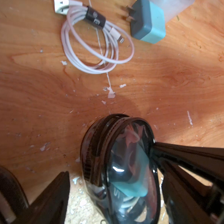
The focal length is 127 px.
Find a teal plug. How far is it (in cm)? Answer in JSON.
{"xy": [147, 21], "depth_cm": 15.9}
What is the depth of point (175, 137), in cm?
20.6
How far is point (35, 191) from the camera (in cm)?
10.0
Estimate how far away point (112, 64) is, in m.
0.151
